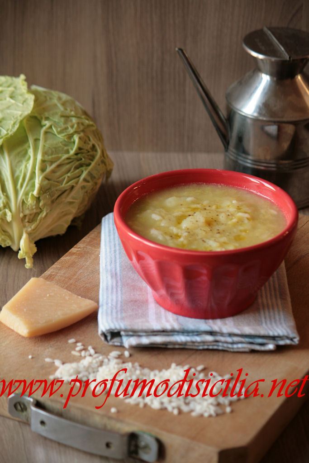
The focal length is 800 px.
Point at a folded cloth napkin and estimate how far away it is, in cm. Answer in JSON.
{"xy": [179, 331], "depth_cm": 60.4}
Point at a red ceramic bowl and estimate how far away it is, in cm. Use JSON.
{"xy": [204, 267], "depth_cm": 58.0}
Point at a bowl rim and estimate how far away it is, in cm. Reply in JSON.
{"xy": [197, 252], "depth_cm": 57.3}
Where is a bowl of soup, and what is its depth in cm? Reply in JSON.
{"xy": [206, 238], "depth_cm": 60.0}
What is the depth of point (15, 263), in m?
0.741
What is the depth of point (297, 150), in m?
0.780
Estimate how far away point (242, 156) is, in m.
0.803
